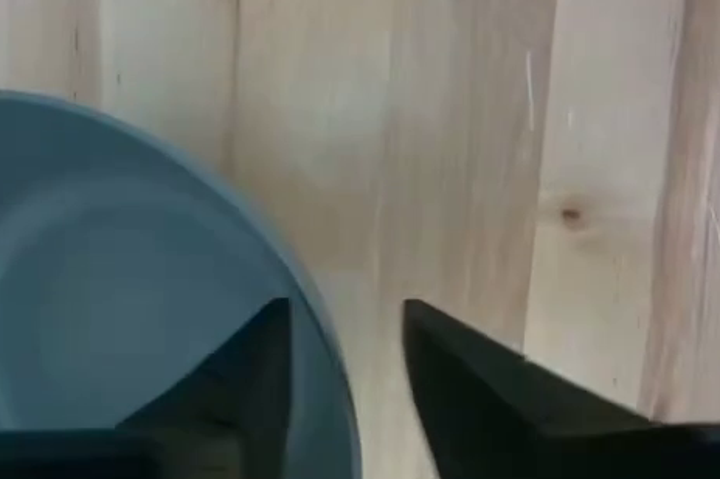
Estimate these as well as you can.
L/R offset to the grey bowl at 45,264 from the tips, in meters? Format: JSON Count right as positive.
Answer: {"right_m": -0.093}
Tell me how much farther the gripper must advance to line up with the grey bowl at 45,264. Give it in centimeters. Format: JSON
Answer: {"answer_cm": 4.7}
